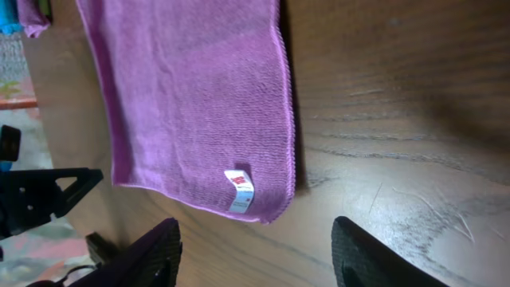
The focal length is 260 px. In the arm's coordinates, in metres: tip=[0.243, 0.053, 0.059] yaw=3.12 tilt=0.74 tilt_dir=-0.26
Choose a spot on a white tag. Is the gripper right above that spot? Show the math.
White tag: pixel (237, 176)
Going straight down, the gripper lands at: (340, 177)
Gap right in the image ≈ -0.079 m
Gap up in the image ≈ -0.021 m
Image right, in the arm's axes = (cos(yaw), sin(yaw)) = (cos(3.12), sin(3.12)) = (-1.000, 0.022)
Image up, in the arm's axes = (-sin(yaw), cos(yaw)) = (-0.022, -1.000)
Move = gap right × image right + gap up × image up = -0.079 × (-1.000, 0.022) + (-0.021) × (-0.022, -1.000) = (0.079, 0.019) m
Target = tip + move = (0.243, 0.053) + (0.079, 0.019) = (0.322, 0.072) m
Length of the move = √(0.079² + 0.019²) = 0.081 m
Lined up (within 0.02 m)? 0.081 ≥ 0.02, so no
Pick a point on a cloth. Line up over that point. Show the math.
Cloth: pixel (192, 66)
Going straight down, the gripper lands at: (340, 177)
Gap right in the image ≈ -0.137 m
Gap up in the image ≈ 0.062 m
Image right, in the arm's axes = (cos(yaw), sin(yaw)) = (cos(3.12), sin(3.12)) = (-1.000, 0.022)
Image up, in the arm's axes = (-sin(yaw), cos(yaw)) = (-0.022, -1.000)
Move = gap right × image right + gap up × image up = -0.137 × (-1.000, 0.022) + 0.062 × (-0.022, -1.000) = (0.136, -0.065) m
Target = tip + move = (0.243, 0.053) + (0.136, -0.065) = (0.379, -0.012) m
Length of the move = √(0.136² + (-0.065)²) = 0.151 m
Lined up before moving (within 0.02 m)? 0.151 ≥ 0.02, so no
